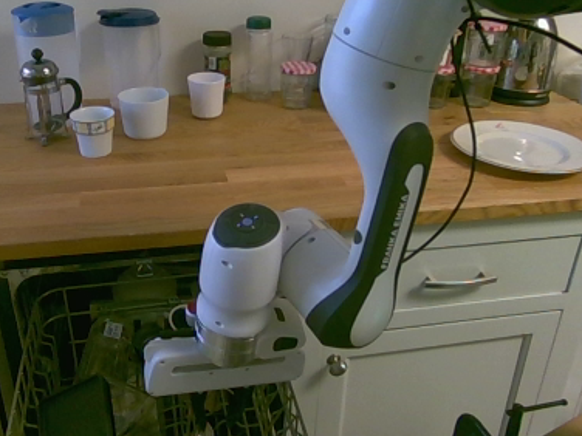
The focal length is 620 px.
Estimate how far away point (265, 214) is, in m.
0.660
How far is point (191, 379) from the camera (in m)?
0.745
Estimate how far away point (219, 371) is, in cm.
74.8
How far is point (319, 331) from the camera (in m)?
0.632
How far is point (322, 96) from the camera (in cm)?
62.3
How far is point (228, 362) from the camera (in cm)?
70.8
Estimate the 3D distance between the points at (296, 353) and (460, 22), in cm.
42.1
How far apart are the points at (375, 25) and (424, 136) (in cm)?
11.8
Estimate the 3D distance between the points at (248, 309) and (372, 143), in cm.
22.6
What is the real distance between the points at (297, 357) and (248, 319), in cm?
12.1
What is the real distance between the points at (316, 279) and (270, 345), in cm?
11.7
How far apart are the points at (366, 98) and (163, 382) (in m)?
0.412
